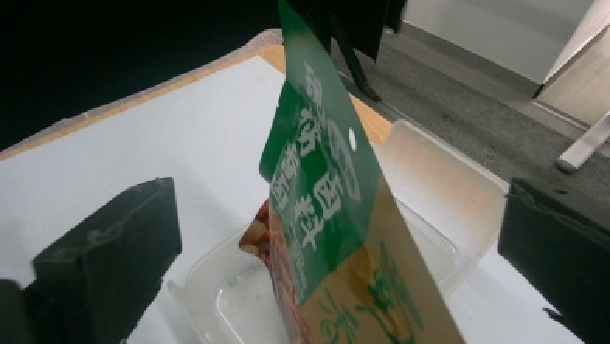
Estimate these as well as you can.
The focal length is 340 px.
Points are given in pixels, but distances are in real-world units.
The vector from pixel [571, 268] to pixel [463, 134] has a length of 55.3 inches.
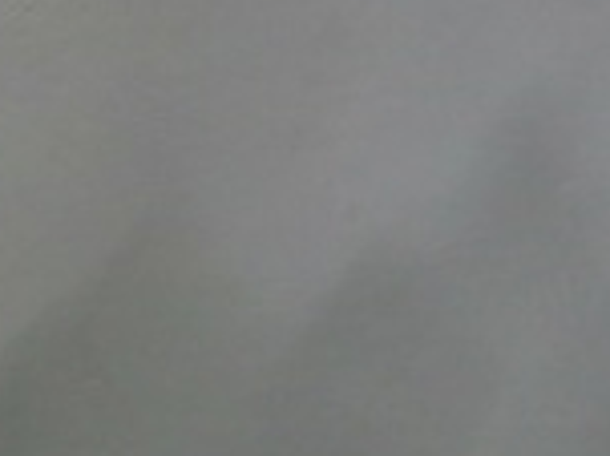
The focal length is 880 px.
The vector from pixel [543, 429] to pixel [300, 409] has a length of 1.3 inches.
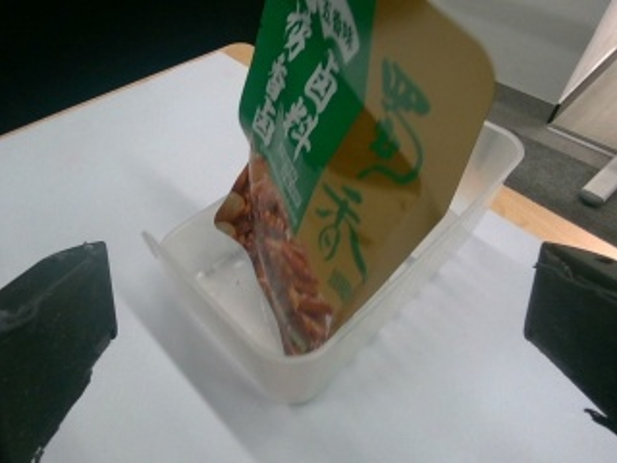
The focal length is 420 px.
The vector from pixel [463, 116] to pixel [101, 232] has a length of 12.5 inches.
